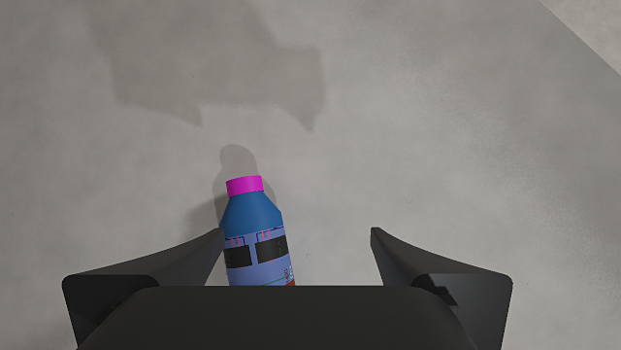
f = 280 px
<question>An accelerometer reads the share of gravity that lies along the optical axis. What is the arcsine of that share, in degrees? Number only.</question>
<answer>82</answer>
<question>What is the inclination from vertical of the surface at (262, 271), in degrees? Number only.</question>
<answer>68</answer>
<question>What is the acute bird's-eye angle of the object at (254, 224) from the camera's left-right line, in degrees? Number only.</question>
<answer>78</answer>
